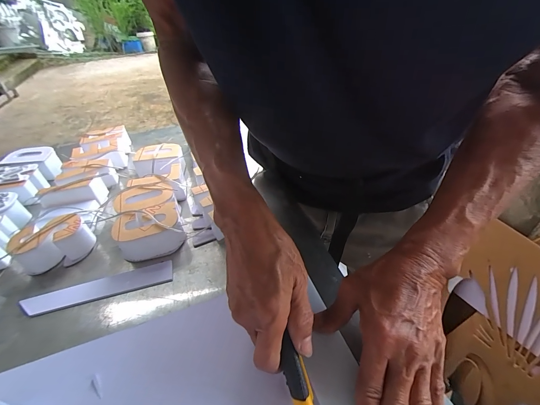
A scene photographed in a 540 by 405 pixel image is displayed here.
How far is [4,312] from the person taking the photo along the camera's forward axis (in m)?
0.32

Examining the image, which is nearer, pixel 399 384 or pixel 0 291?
pixel 399 384

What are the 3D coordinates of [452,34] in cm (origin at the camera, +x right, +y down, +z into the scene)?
(19.7, -18.1, 28.6)

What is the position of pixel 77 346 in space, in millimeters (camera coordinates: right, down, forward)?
(-207, 154, 283)

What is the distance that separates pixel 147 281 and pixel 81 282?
89 mm

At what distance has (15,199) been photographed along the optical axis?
41.4 cm

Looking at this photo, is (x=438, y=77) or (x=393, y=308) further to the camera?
(x=438, y=77)

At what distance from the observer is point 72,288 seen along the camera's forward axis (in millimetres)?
338

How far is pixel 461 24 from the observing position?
280mm

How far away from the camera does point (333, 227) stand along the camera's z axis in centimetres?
46.7

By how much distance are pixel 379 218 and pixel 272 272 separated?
0.28 metres

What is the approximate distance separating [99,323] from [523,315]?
0.99m

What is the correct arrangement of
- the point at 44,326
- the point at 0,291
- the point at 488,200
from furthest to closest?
the point at 0,291 > the point at 44,326 > the point at 488,200

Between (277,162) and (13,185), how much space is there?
0.45 m

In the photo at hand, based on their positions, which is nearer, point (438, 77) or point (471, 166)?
point (471, 166)

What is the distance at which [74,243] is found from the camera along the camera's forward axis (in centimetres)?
35.6

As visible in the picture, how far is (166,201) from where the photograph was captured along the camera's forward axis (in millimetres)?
393

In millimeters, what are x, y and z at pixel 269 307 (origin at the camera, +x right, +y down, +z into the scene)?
(-1, 84, 211)

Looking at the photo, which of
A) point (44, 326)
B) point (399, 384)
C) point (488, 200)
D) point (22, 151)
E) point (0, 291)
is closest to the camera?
point (399, 384)

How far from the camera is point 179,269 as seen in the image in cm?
35.3

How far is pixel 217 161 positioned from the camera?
25.9cm

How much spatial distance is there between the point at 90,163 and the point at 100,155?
0.100 feet

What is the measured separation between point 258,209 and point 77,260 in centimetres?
30.1
